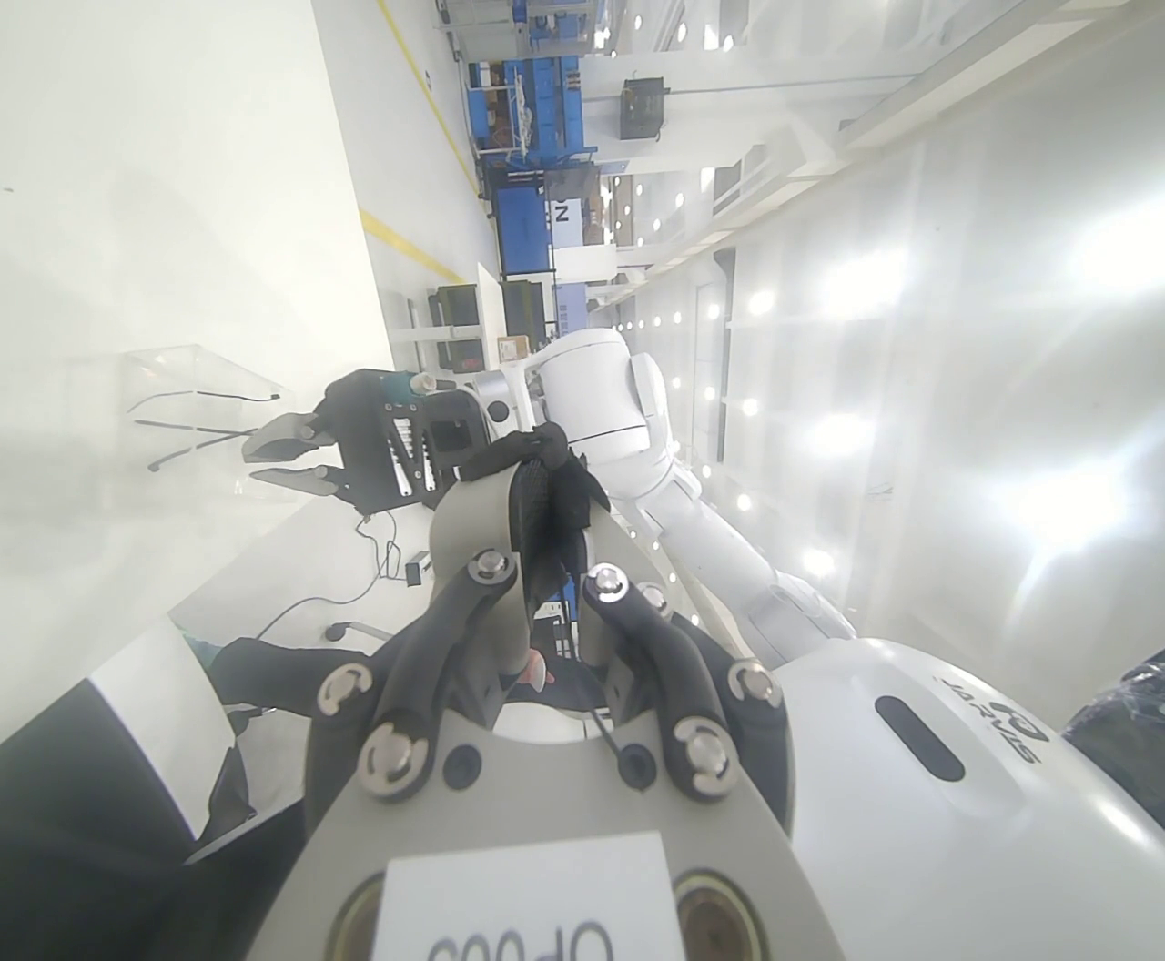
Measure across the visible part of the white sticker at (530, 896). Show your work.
Actual span ≈ 3.4 cm
Opposite edges: (383, 896), (672, 896)
Span in the image = 672 - 383 = 289 px
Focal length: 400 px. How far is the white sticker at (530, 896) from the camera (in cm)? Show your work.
Depth = focal length · actual span / span in the image = 400 · 3.4 / 289 = 4.7 cm
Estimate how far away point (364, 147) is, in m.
2.163
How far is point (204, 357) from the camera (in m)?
0.300
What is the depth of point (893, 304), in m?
4.029
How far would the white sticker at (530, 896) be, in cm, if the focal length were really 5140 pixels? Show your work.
Depth = focal length · actual span / span in the image = 5140 · 3.4 / 289 = 60.5 cm
